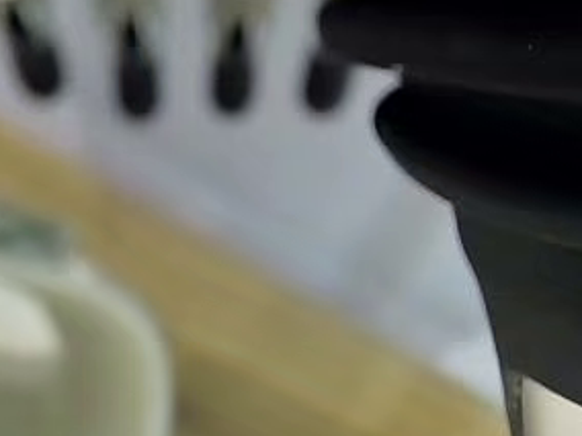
### Estimate the camera's range to the surface at 521,338. [cm]
11.2 cm

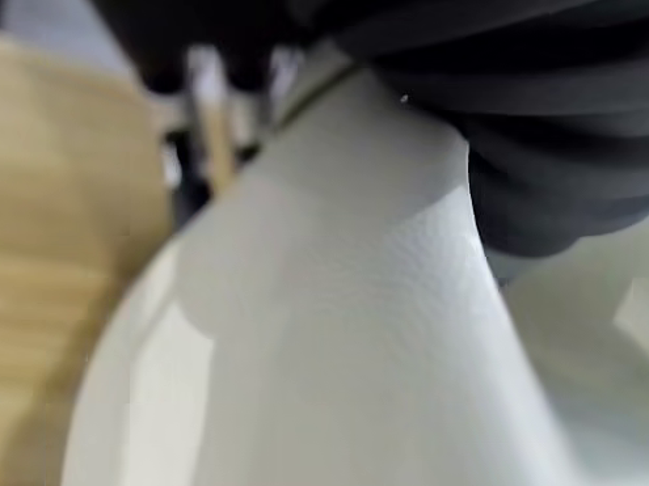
### Estimate the camera's range to the surface at 358,236. [cm]
6.7 cm

